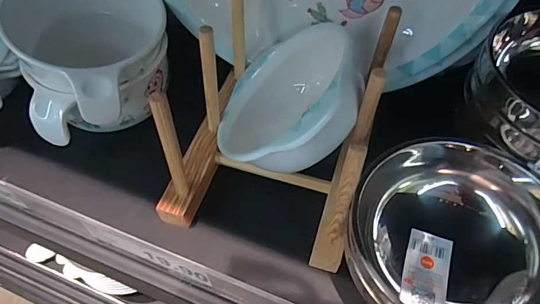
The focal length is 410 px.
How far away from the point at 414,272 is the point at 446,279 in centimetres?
1.9

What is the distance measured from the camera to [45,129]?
28.8 centimetres

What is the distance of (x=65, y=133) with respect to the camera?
0.965 feet

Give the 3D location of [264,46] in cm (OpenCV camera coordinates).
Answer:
(-0.4, -8.7, 33.9)

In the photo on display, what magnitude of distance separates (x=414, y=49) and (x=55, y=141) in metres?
0.267

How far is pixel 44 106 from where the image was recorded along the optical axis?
28.8cm

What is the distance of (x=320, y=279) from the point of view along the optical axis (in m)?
0.268

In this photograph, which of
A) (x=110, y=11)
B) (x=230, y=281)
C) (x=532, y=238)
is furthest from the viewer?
(x=110, y=11)

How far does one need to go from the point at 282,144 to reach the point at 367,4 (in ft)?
0.443

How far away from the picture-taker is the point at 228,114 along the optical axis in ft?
1.039

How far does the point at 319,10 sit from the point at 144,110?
0.525ft

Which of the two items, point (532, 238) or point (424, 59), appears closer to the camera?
point (532, 238)

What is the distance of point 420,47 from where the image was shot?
0.289 meters

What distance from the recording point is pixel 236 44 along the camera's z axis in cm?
32.1

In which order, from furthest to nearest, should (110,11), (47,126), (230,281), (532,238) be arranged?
(110,11)
(47,126)
(230,281)
(532,238)

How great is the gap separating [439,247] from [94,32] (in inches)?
11.97

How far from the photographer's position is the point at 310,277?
268 mm

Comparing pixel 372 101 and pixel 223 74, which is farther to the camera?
pixel 223 74

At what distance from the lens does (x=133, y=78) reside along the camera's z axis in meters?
0.302

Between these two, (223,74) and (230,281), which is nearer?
(230,281)

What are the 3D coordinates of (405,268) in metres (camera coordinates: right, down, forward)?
(0.080, 0.070, 0.241)

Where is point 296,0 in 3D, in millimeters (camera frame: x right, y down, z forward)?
(20, -114, 309)

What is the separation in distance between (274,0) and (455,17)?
129 millimetres
